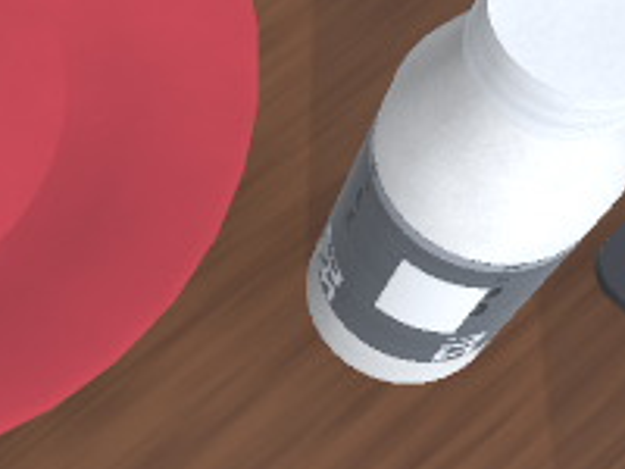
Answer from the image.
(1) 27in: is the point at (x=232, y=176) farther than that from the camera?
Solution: no
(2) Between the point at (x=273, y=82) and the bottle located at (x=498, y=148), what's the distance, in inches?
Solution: 4.6in
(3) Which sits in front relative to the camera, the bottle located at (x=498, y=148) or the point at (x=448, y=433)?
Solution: the bottle located at (x=498, y=148)
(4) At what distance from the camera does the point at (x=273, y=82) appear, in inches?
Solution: 13.4in
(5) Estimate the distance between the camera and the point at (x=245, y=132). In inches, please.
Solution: 12.0in
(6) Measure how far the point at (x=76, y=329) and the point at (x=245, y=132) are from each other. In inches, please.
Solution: 2.2in
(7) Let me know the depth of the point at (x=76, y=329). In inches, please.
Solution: 11.3in
